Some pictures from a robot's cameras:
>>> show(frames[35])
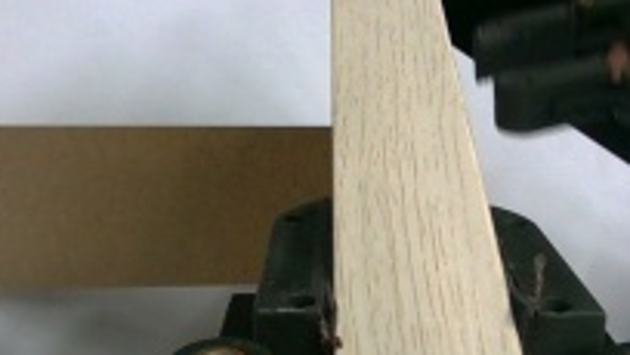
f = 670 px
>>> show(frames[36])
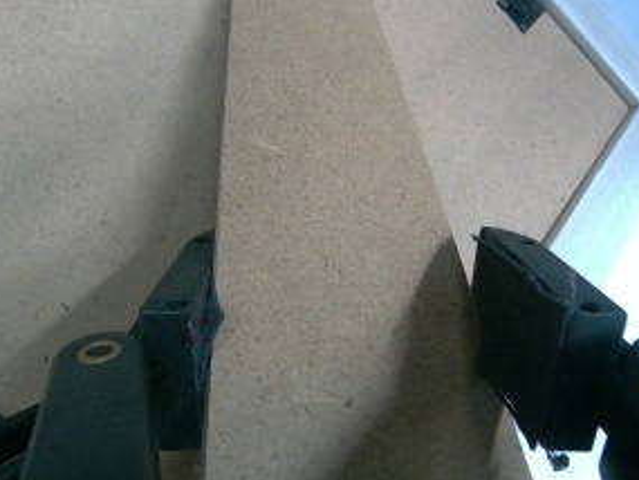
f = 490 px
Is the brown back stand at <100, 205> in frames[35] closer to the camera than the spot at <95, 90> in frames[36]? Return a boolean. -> False
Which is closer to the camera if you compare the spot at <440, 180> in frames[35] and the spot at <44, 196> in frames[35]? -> The spot at <440, 180> in frames[35]
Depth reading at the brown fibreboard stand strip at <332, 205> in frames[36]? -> 9.1 centimeters
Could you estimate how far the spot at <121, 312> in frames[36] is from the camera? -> 10.9 centimeters
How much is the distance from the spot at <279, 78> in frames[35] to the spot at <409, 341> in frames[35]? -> 36.8 centimeters
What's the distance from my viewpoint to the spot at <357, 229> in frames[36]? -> 8.9 centimeters
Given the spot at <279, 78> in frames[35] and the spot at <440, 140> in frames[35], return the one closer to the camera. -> The spot at <440, 140> in frames[35]
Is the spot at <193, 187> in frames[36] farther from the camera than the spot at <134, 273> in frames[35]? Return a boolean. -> False
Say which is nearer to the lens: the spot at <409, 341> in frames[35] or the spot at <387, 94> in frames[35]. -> The spot at <409, 341> in frames[35]
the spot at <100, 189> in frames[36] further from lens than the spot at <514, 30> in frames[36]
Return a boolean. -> False
